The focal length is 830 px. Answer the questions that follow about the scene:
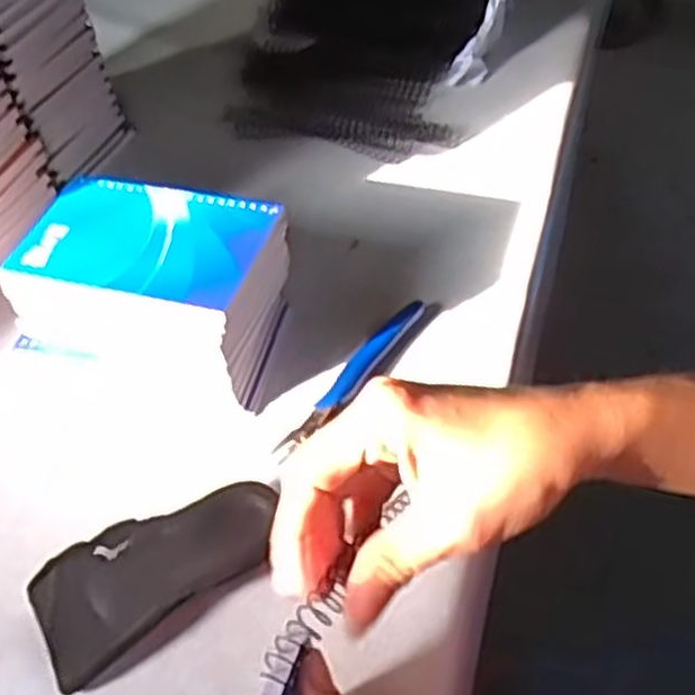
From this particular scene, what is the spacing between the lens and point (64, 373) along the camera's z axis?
0.46 meters

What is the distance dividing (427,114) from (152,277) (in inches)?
11.77

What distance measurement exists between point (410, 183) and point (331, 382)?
180 mm

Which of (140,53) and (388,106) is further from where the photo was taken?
(140,53)

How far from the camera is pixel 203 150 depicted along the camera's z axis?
0.62m

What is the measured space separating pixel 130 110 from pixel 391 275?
10.82 inches

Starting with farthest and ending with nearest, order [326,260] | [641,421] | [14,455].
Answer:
[326,260]
[14,455]
[641,421]

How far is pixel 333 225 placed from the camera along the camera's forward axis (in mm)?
543

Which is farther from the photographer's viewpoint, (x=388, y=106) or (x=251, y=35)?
(x=251, y=35)

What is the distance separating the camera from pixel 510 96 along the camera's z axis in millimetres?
633

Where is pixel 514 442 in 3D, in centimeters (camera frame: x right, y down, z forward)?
(5.8, 3.2, 29.6)

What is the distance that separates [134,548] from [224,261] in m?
0.14

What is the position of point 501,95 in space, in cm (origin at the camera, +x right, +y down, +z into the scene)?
(11.9, -19.5, 63.0)

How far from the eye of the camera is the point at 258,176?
59.4 centimetres

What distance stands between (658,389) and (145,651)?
0.24 meters

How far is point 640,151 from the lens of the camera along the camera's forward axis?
6.139 feet

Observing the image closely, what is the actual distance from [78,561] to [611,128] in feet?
5.97

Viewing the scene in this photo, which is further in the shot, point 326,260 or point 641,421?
point 326,260

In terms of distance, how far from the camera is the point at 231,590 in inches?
15.16

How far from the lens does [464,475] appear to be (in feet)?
0.98

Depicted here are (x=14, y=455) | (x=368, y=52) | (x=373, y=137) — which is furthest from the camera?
(x=368, y=52)

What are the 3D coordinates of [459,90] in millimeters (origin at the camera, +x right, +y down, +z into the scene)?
(86, -198, 627)

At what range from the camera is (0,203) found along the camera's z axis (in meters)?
0.52
